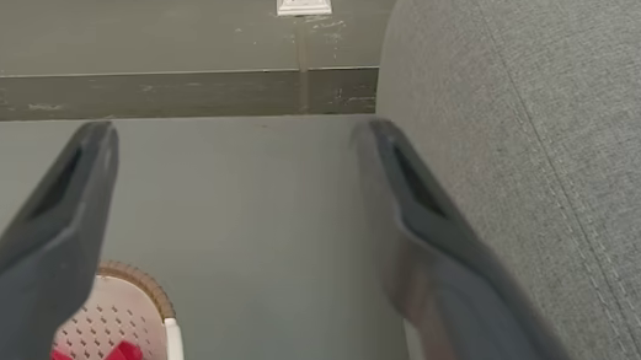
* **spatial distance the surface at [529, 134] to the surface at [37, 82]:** 612 mm
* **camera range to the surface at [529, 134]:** 306 mm
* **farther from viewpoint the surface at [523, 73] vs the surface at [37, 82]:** the surface at [37, 82]
